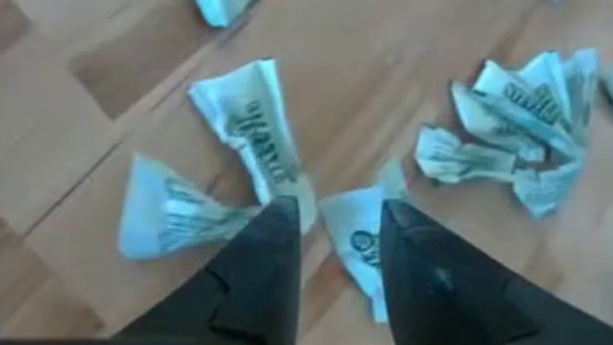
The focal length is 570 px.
Q: What is the depth value of the point at (219,317) in centimeters?
A: 6.4 cm
Q: please estimate depth for the point at (326,180)
Measure in centimeters.
A: 21.5 cm
Q: How far is the point at (150,287) from me, looking through this camera in centimeters?
A: 17.6 cm
Q: I'd like the distance from the camera to the point at (601,44). Measure in centimeters.
A: 33.9 cm
Q: From this vantage point, how far off is the point at (120,122) in centimeters?
A: 16.9 cm
